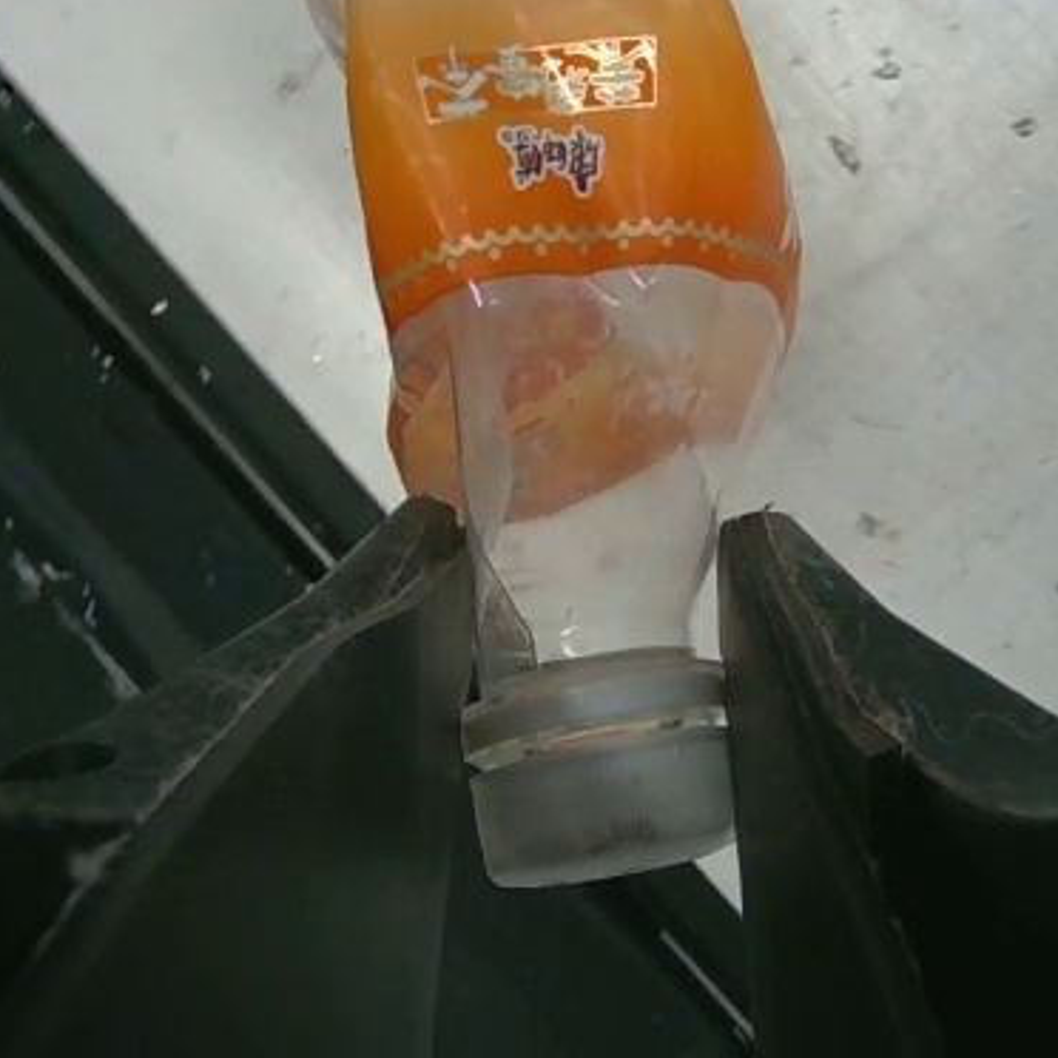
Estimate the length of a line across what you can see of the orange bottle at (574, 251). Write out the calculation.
Real size ≈ 4.4 cm
Edge pixels: (378, 295), (789, 203)
Size in pixels = √((789 - 378)² + (295 - 203)²) = 421 px
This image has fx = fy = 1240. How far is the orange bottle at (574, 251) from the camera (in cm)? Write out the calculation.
Distance from the camera = focal length × real size / size in pixels = 1240 × 4.4 / 421 = 13.0 cm
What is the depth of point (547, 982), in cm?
34.7
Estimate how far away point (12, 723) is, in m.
0.363
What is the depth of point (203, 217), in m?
0.343
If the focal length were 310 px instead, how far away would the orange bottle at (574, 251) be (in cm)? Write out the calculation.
Distance from the camera = focal length × real size / size in pixels = 310 × 4.4 / 421 = 3.2 cm
